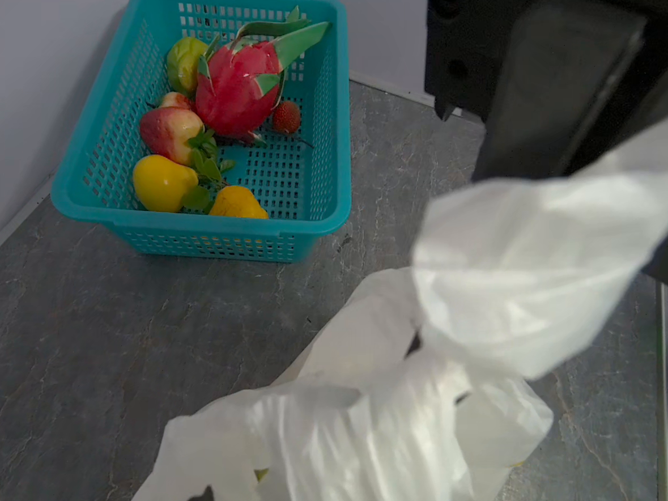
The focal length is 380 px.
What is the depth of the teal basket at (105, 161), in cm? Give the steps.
True size ≈ 26.3 cm
Opposite edges: (82, 112), (349, 130)
Size in the image = √((349 - 82)² + (130 - 112)²) = 268 px
Distance = focal length × true size / size in the image = 380 × 26.3 / 268 = 37.3 cm
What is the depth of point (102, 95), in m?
0.387
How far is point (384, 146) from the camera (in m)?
0.526
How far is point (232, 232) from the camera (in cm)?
32.3
